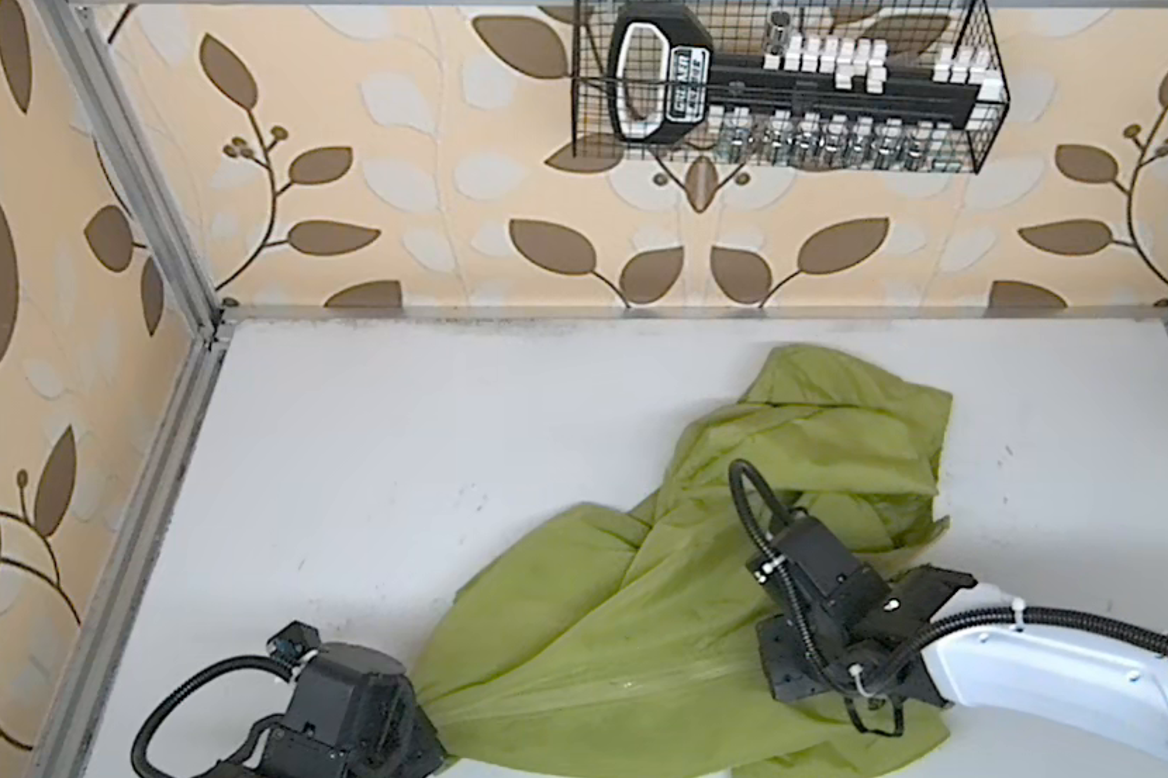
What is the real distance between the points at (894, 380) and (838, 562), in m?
0.484
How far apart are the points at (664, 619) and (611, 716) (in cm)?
9.3
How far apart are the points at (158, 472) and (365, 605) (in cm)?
35.3
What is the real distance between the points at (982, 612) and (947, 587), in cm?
3.9
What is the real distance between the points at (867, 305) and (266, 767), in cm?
89.4
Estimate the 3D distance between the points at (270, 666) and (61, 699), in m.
0.387
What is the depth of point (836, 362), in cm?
112.3
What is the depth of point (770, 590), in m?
0.728
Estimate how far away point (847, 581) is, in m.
0.714
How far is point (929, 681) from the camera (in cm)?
64.0
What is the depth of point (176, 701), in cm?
74.4
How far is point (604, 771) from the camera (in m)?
0.863
